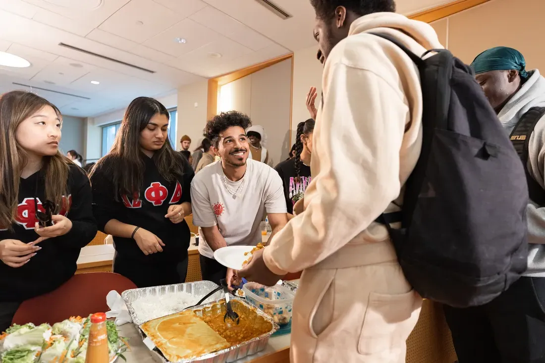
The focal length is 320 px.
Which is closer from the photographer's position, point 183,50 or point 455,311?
point 455,311

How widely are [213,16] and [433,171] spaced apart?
395 centimetres

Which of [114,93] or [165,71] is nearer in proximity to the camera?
[165,71]

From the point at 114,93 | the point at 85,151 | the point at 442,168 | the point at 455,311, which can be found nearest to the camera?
the point at 442,168

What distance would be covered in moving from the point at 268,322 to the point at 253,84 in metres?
5.29

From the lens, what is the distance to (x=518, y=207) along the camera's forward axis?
2.10 feet

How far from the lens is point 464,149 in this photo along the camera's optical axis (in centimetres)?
60

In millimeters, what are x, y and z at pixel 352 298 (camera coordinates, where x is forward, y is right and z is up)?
(691, 173, -255)

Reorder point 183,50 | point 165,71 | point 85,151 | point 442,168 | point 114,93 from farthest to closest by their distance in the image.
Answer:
1. point 85,151
2. point 114,93
3. point 165,71
4. point 183,50
5. point 442,168

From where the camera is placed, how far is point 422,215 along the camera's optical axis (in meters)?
0.63

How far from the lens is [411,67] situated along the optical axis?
644 millimetres

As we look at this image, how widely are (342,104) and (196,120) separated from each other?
6.64 meters

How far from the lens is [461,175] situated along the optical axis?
59 cm

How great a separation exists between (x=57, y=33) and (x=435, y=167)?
5534mm

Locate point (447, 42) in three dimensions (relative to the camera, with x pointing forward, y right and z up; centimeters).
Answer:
(345, 190, 151)

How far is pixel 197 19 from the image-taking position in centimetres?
397

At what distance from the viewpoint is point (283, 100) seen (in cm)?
526

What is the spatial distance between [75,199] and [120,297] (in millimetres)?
514

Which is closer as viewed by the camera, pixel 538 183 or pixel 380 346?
pixel 380 346

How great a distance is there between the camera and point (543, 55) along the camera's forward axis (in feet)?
9.25

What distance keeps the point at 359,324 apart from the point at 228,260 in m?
0.77

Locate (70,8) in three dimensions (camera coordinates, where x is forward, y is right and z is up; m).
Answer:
(3.74, -2.38, 2.03)

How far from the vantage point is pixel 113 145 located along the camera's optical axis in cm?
179
